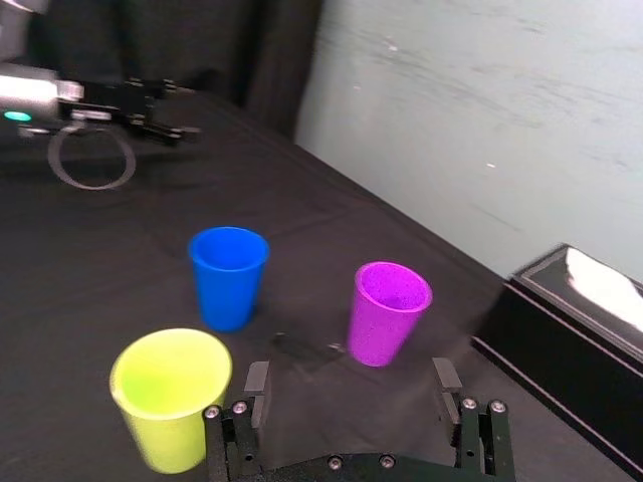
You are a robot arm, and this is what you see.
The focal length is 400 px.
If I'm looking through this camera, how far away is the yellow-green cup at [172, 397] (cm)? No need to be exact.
27cm
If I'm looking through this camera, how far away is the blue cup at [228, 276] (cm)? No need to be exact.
32cm
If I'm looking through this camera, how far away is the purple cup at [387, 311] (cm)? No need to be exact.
31cm
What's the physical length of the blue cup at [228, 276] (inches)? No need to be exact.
4in
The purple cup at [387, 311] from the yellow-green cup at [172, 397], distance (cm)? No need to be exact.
17cm
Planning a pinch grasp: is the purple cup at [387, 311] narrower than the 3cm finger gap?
no
